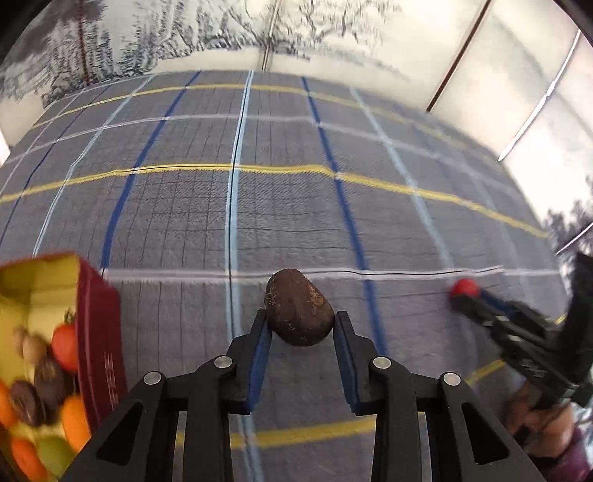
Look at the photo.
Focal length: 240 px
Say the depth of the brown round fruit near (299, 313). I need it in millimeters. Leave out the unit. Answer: 100
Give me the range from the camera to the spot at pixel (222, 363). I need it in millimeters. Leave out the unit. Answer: 71
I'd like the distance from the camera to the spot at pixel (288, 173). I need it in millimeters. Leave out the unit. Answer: 220
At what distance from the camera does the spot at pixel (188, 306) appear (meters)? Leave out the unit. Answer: 0.137
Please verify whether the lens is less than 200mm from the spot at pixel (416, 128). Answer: nope
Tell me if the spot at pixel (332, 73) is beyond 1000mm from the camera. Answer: nope
